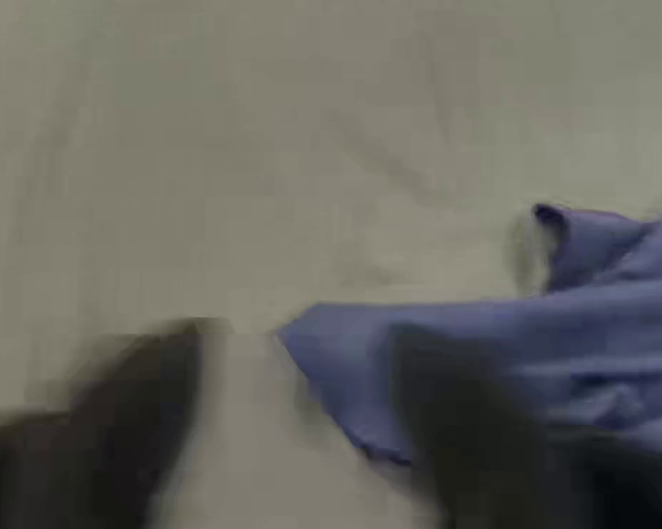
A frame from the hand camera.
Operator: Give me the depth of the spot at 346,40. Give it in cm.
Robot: Close to 21.5 cm.
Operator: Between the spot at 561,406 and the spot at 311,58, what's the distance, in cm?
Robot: Somewhere around 21.2 cm.
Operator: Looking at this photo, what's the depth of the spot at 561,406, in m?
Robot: The spot at 561,406 sits about 0.131 m away.
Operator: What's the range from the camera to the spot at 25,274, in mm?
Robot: 165 mm.
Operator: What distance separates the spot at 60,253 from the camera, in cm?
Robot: Somewhere near 16.9 cm.
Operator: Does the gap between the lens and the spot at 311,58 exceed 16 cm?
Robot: yep
